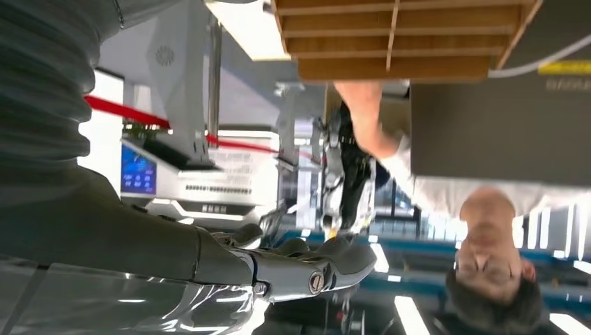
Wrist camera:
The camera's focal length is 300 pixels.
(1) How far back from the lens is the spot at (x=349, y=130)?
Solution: ~219 centimetres
